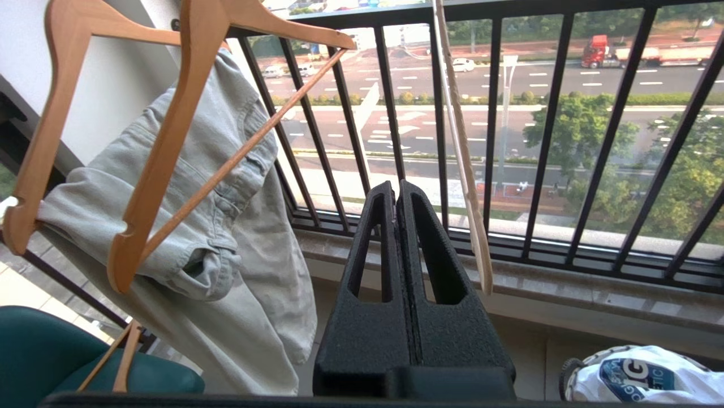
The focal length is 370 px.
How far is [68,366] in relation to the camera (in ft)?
2.774

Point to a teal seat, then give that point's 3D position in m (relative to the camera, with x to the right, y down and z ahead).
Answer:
(51, 352), at (-0.688, 0.320, 0.812)

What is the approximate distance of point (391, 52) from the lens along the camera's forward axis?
87.4cm

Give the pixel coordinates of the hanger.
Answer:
(461, 148)

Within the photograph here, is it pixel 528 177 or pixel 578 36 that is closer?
pixel 578 36

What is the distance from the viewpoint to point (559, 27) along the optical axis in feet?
2.382

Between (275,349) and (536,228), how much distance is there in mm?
863

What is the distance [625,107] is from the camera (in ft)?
2.606

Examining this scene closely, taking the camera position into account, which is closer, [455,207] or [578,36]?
[578,36]

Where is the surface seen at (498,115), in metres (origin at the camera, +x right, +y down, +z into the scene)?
(0.335, -0.227, 0.909)

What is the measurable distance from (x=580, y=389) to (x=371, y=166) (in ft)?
2.716

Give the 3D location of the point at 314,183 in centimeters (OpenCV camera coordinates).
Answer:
(-17.8, -9.1, 137.9)

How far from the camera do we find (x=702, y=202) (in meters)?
0.911

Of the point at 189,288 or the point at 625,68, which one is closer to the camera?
the point at 189,288

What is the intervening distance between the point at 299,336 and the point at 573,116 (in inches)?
34.38

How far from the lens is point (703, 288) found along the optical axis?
1047 millimetres

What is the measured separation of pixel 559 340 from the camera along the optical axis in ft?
4.361

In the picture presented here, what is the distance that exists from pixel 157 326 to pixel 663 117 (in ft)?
3.409

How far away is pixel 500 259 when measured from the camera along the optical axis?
4.092 feet
